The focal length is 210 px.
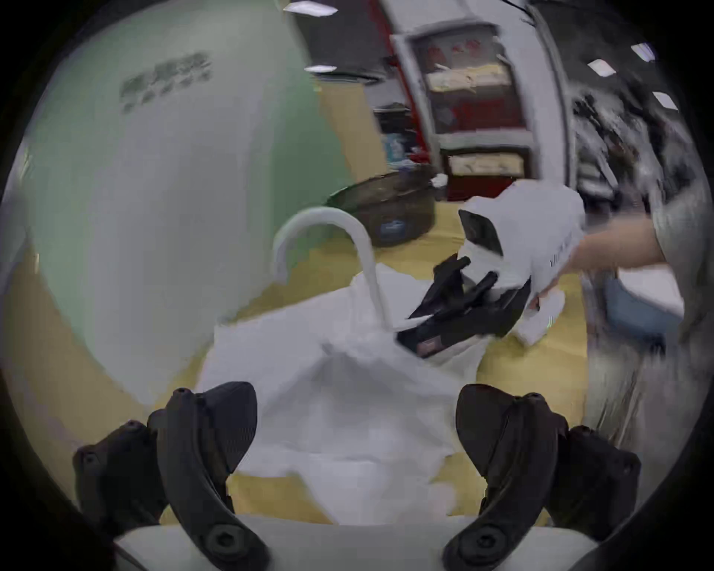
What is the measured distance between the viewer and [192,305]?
485 millimetres

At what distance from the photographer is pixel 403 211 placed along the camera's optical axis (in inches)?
19.76

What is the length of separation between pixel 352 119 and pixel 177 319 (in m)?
1.095

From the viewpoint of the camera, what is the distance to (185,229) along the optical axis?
0.441m

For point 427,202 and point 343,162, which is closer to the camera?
point 427,202

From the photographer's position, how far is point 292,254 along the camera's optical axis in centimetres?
71.3

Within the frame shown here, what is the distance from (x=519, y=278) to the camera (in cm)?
13.9

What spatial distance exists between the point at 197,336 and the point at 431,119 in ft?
5.146

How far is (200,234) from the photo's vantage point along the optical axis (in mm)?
479

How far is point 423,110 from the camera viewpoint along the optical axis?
0.964m

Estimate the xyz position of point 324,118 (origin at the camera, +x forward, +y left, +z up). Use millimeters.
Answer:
(672, 135, 678)

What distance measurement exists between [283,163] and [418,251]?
0.533 metres

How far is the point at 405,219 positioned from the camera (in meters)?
0.523

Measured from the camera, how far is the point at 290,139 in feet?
1.999

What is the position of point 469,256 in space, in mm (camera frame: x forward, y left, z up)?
(188, -110, 29)

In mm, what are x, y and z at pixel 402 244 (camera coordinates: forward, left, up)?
(587, -127, 121)

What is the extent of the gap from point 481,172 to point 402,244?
3.202ft

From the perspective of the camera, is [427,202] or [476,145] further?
[476,145]

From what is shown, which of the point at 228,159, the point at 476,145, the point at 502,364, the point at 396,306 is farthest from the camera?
the point at 476,145

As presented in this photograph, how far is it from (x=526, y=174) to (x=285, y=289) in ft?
4.591

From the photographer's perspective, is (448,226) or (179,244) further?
(448,226)

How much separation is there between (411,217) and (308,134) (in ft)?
1.719

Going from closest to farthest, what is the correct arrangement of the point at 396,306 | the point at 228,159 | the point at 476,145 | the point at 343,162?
the point at 396,306 → the point at 228,159 → the point at 343,162 → the point at 476,145
